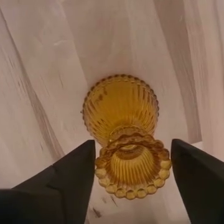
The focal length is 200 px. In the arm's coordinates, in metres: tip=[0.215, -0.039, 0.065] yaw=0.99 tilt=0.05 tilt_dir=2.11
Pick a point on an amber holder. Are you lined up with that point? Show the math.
Amber holder: pixel (127, 140)
Spot straight below the gripper: (135, 147)
Gap right in the picture ≈ -0.005 m
Gap up in the picture ≈ 0.008 m
Picture right, in the arm's axes = (cos(yaw), sin(yaw)) = (cos(0.99), sin(0.99)) = (0.549, 0.836)
Picture up, in the arm's axes = (-sin(yaw), cos(yaw)) = (-0.836, 0.549)
Move = gap right × picture right + gap up × picture up = -0.005 × (0.549, 0.836) + 0.008 × (-0.836, 0.549) = (-0.009, 0.000) m
Goal = tip + move = (0.215, -0.039) + (-0.009, 0.000) = (0.206, -0.039) m
Distance to move = √((-0.009)² + 0.000²) = 0.009 m
Lined up (within 0.02 m)? 0.009 < 0.02, so yes
